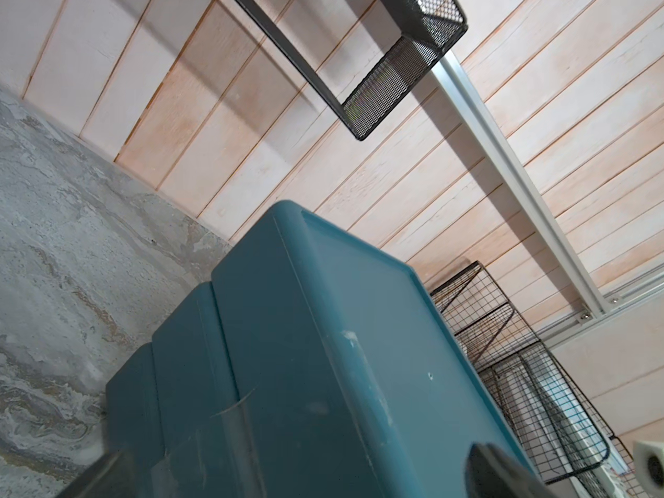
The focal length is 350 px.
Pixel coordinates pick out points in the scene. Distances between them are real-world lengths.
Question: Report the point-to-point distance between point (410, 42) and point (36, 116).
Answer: Straight line: 434 millimetres.

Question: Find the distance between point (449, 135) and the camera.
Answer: 554 millimetres from the camera.

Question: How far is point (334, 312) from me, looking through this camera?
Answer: Estimated at 142 millimetres.

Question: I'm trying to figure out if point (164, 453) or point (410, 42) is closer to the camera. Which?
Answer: point (164, 453)

